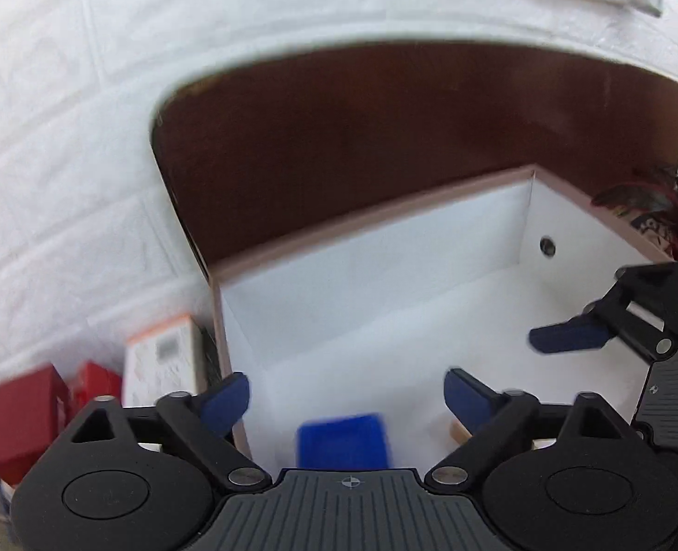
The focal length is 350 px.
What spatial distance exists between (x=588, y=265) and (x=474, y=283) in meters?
0.13

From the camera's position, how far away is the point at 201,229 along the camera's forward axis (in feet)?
0.72

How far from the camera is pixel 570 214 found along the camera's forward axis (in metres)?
0.26

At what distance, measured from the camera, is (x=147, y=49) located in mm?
153

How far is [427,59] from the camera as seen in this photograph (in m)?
0.21

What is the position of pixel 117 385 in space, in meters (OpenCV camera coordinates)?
(-0.180, 0.086, 0.228)

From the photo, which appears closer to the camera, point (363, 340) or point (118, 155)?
point (118, 155)

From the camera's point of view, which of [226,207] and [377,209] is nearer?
[226,207]

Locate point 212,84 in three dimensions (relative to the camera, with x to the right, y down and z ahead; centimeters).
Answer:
(-7.5, -11.4, 17.3)

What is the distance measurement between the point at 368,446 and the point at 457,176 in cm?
21.9

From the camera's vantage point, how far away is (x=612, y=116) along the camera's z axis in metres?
0.30

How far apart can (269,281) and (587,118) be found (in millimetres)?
381

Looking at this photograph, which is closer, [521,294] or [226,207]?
[226,207]

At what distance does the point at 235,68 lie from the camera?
0.17 metres

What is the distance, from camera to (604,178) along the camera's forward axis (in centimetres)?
35.2

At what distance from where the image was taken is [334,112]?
210 millimetres

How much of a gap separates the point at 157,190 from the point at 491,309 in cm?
31.2
